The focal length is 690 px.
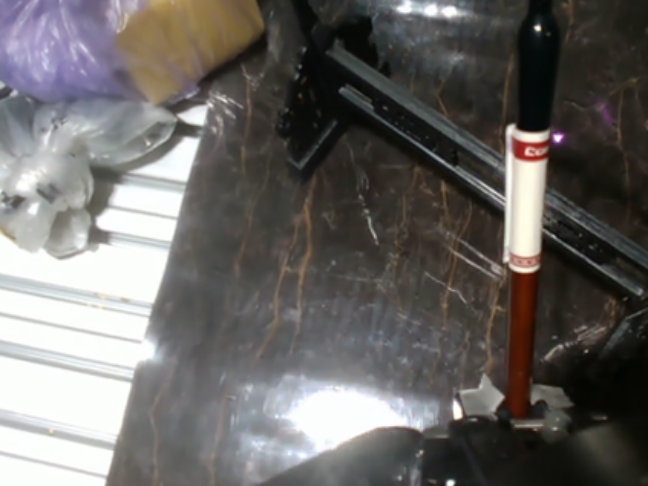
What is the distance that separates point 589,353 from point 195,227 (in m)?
0.283

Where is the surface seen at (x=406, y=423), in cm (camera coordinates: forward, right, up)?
(44.3, 5.3, -11.7)

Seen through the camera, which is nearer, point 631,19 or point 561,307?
point 561,307

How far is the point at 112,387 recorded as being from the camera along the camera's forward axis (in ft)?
1.590

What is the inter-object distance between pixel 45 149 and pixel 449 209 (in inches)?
10.58

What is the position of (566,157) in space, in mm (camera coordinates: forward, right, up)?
(471, 168, 60)

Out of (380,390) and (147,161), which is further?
(147,161)

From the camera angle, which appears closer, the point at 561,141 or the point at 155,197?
the point at 561,141

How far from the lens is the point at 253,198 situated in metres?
0.499

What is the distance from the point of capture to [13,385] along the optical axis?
19.55 inches

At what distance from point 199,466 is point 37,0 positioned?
31.1cm

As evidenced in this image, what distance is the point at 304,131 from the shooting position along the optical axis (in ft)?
1.488

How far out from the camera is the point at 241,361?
47.4cm

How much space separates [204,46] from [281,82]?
0.203 ft

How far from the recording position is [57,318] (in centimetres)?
50.2

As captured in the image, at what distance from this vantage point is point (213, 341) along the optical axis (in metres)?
0.480

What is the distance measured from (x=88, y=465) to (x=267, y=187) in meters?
0.220

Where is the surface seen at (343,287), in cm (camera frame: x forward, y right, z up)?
(47.4, 1.4, -3.0)

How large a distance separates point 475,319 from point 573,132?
0.149 meters

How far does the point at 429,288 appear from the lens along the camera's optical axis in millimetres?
465

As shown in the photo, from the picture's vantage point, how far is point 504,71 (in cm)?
49.2
